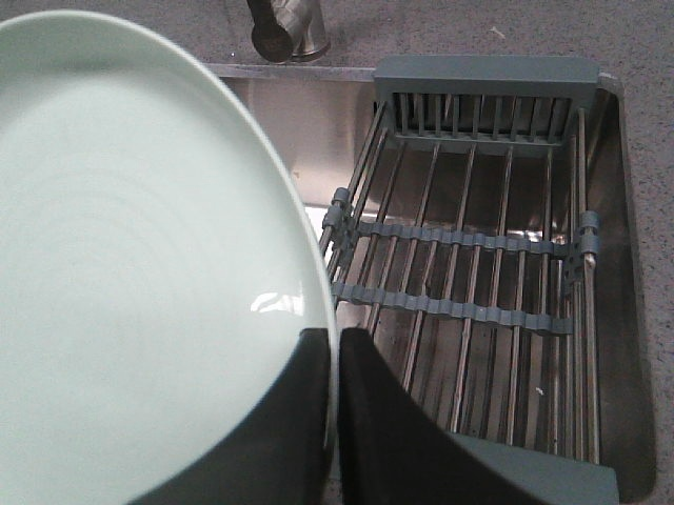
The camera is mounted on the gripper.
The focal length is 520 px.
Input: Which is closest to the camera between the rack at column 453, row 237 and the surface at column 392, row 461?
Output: The surface at column 392, row 461.
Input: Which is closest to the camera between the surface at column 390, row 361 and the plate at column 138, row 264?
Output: The plate at column 138, row 264.
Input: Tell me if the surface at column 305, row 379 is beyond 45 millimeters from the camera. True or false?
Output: True.
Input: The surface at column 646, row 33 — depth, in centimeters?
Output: ~43.7 centimeters.
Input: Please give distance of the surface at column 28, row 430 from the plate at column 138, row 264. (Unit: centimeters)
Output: ~6.3 centimeters.
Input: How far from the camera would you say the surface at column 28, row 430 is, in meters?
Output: ~0.166 meters.
